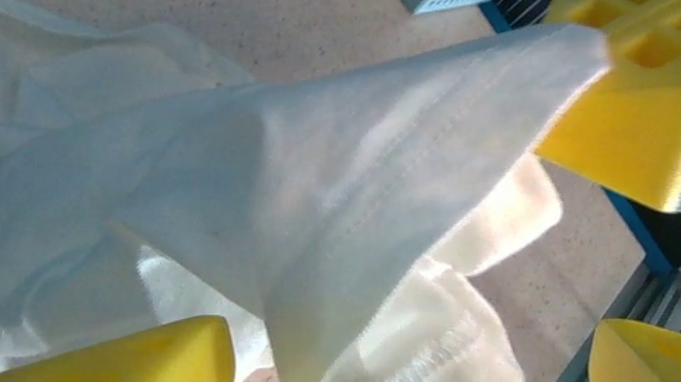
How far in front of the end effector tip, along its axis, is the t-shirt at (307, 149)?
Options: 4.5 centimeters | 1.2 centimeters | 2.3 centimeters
2.3 centimeters
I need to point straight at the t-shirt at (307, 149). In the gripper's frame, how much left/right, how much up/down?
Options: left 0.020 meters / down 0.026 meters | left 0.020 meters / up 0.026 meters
left 0.020 meters / up 0.026 meters
